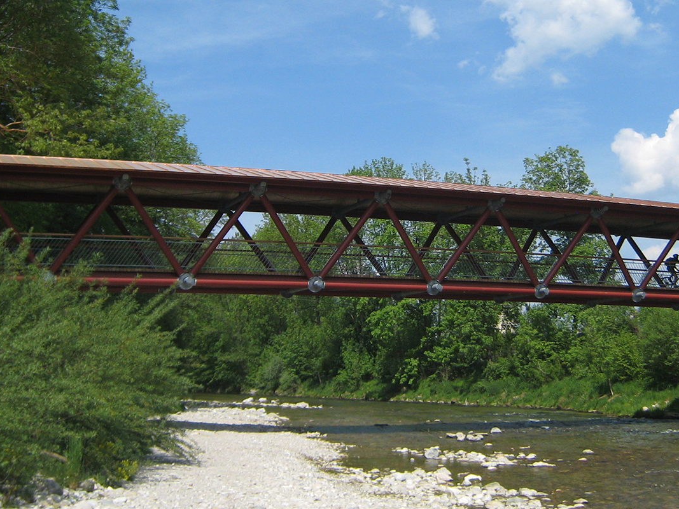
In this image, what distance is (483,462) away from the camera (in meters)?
15.6

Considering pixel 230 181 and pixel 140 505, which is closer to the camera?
pixel 140 505

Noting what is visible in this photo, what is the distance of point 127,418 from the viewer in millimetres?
12242

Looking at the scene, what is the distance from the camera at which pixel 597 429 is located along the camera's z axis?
22471 millimetres

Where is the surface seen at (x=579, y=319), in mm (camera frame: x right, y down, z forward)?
(14135, 3847, 41774)

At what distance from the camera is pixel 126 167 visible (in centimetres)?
1940

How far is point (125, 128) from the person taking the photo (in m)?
30.3

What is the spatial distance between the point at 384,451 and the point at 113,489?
8.74m

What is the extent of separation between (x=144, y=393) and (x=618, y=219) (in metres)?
17.5

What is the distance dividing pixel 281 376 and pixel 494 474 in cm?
3943

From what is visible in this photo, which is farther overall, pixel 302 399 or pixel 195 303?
pixel 302 399

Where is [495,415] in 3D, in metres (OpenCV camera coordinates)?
(6.39, 6.60, 29.34)

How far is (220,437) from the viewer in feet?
66.3

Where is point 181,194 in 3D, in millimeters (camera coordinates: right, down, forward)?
(-4503, -1735, 21568)

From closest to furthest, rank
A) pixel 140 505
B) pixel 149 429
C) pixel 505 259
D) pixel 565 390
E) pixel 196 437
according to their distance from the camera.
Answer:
pixel 140 505
pixel 149 429
pixel 196 437
pixel 565 390
pixel 505 259

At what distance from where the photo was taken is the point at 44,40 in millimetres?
24032

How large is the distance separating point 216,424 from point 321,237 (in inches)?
281

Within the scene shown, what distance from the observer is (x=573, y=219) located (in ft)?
80.5

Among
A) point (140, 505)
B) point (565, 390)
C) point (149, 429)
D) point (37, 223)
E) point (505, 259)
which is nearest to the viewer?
point (140, 505)

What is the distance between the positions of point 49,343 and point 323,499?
460cm

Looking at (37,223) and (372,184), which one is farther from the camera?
(37,223)

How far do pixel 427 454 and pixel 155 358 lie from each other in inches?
270

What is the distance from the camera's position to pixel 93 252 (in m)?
20.9
